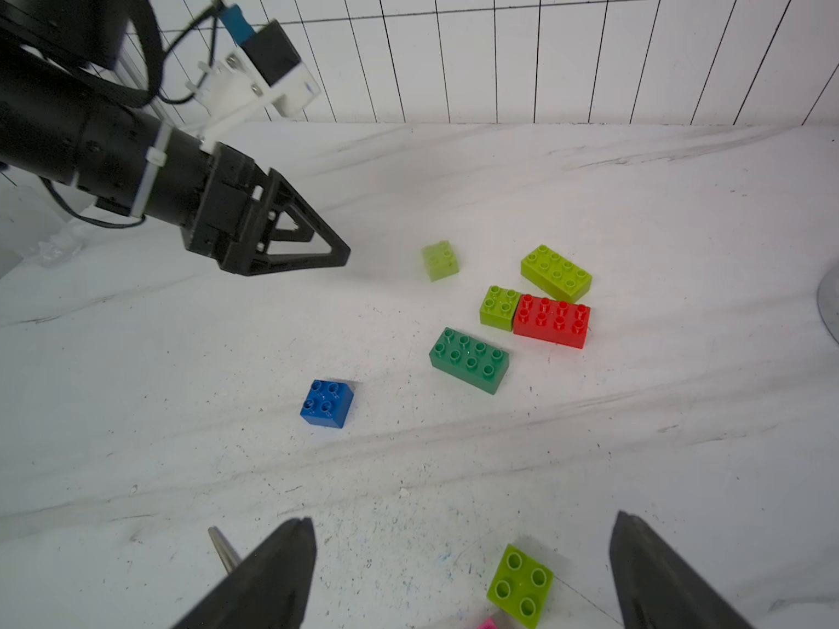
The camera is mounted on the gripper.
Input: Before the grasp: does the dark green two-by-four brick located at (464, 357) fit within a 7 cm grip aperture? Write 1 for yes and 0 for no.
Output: 1
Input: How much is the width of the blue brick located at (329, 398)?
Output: 3.5 cm
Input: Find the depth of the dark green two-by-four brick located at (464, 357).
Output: 32.1 cm
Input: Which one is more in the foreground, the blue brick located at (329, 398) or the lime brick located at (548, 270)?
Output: The blue brick
